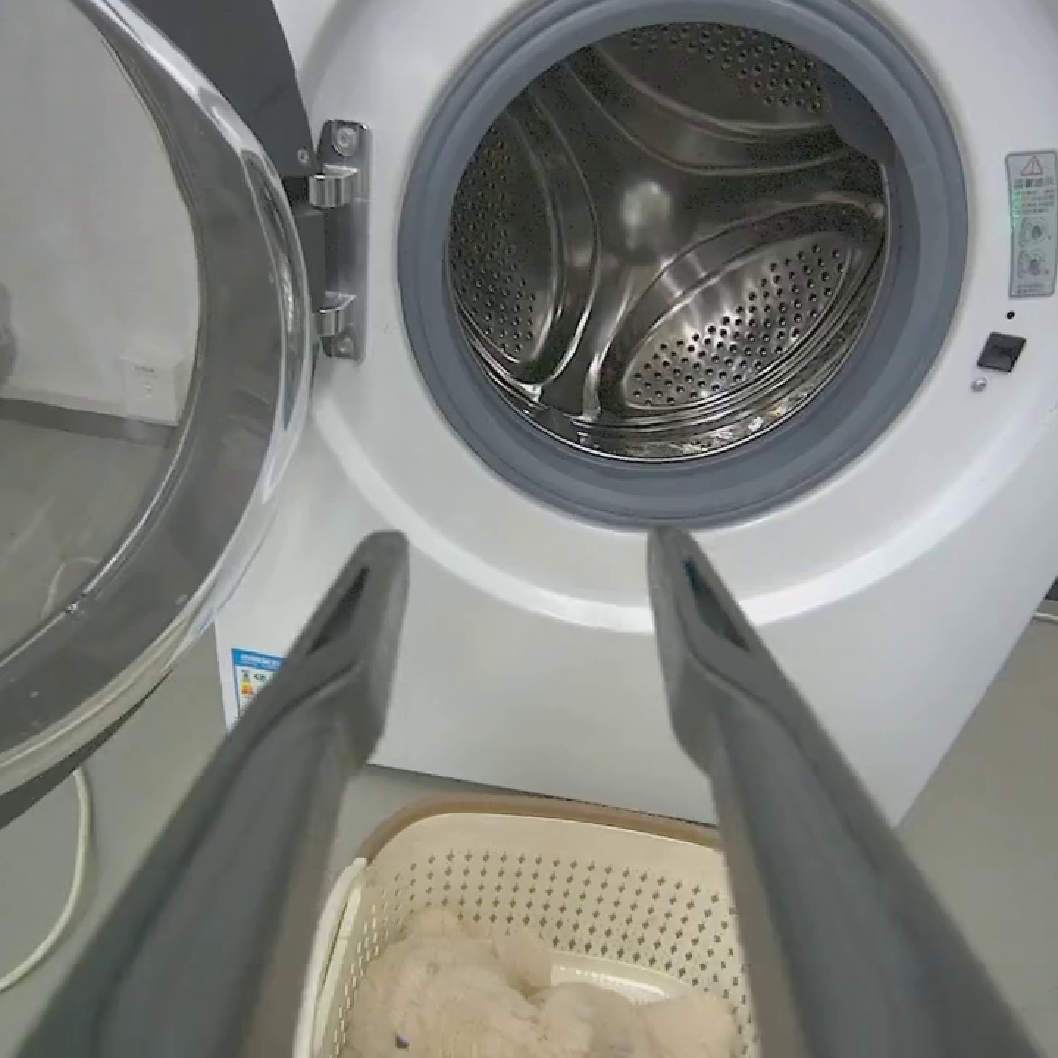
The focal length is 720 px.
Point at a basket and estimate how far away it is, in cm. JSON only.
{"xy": [587, 872], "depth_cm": 51.9}
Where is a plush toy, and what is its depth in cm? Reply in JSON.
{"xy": [456, 994], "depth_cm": 41.0}
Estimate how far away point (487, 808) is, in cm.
49.6
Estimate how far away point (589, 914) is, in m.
0.535
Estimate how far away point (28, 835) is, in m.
0.585
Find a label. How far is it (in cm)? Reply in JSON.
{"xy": [1038, 163], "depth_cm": 38.1}
